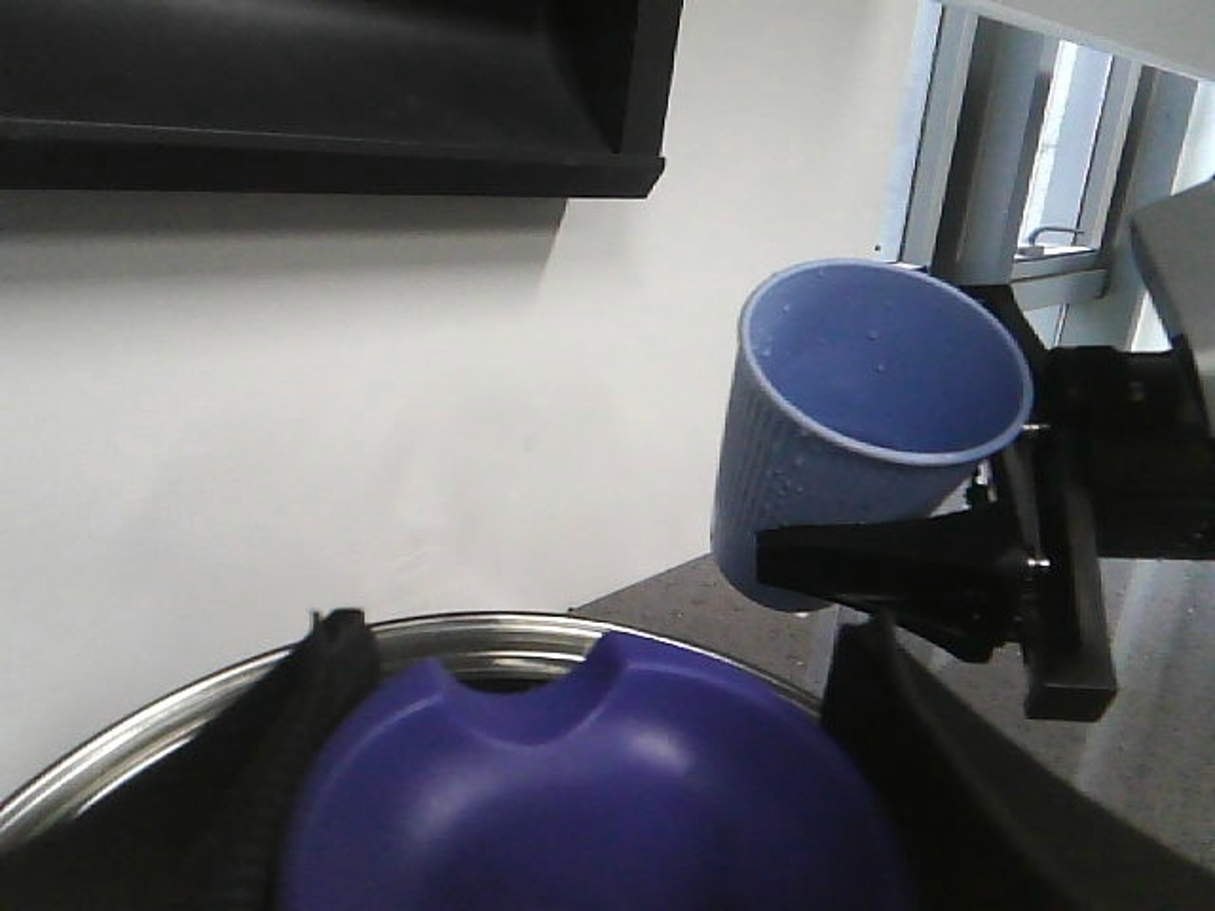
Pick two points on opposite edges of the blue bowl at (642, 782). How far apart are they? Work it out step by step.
Real span ≈ 5.4 cm
Edge pixels: (312, 771), (855, 771)
Span in the image = 855 − 312 = 543 px
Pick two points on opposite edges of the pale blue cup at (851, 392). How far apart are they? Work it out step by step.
Real span ≈ 10.3 cm
Edge pixels: (713, 514), (963, 295)
Span in the image = √((963 − 713)² + (514 − 295)²) = 332 px
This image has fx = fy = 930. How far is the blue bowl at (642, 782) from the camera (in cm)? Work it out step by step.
Distance = focal length × real span ÷ span in the image = 930 × 5.4 ÷ 543 = 9.2 cm
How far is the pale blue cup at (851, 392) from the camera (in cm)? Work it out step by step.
Distance = focal length × real span ÷ span in the image = 930 × 10.3 ÷ 332 = 28.9 cm
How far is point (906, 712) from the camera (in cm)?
9.0
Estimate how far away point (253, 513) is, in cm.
47.3
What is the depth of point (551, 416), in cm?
60.1
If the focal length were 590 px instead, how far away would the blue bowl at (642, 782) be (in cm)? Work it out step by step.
Distance = focal length × real span ÷ span in the image = 590 × 5.4 ÷ 543 = 5.9 cm
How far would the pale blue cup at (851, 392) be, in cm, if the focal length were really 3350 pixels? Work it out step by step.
Distance = focal length × real span ÷ span in the image = 3350 × 10.3 ÷ 332 = 103.9 cm
